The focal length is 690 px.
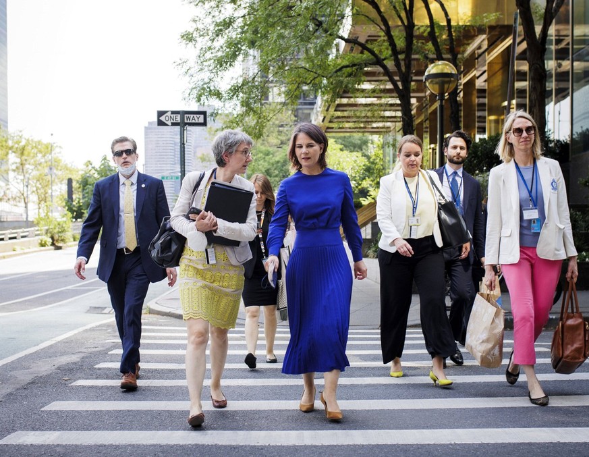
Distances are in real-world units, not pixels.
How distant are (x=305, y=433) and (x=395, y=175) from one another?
2.53 m

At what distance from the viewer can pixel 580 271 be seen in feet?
41.3

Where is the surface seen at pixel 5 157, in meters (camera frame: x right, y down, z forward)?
(-23.60, -5.79, 56.44)

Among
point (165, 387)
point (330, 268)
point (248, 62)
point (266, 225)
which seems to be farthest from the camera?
point (248, 62)

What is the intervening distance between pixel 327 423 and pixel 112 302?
8.64 feet

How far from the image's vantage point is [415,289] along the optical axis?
43.5ft

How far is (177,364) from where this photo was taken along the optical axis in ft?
22.7

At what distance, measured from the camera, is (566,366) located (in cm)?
514

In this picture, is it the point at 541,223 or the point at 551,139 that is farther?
the point at 551,139

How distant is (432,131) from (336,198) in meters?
31.7

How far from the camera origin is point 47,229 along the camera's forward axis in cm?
4631

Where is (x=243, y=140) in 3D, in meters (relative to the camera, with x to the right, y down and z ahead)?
(-0.36, -0.62, 4.83)

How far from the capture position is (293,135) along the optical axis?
486cm

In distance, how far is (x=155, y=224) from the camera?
615cm

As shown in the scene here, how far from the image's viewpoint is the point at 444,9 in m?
16.8

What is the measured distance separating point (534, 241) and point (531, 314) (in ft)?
1.81

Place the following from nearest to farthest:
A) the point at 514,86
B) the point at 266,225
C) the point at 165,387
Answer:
the point at 165,387 → the point at 266,225 → the point at 514,86

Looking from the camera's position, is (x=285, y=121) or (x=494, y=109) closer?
(x=494, y=109)

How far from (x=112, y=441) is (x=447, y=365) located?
3.58 m

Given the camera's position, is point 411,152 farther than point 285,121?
No

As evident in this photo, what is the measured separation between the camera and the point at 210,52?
1853cm

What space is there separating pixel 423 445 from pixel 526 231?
2.05 metres

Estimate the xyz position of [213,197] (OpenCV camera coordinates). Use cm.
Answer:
(-55, -21, 469)
